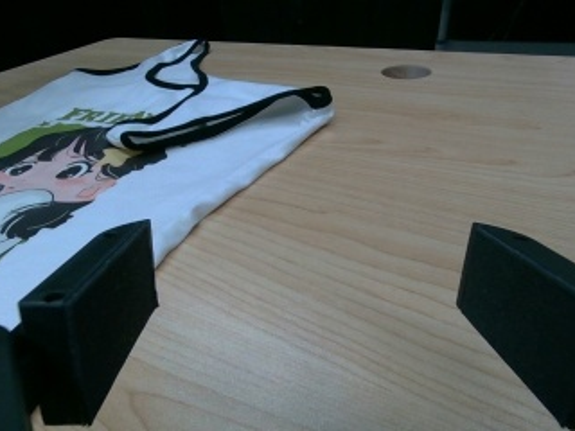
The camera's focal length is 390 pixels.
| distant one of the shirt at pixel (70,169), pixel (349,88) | pixel (349,88) |
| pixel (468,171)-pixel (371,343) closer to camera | pixel (371,343) |
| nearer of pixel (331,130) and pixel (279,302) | pixel (279,302) |
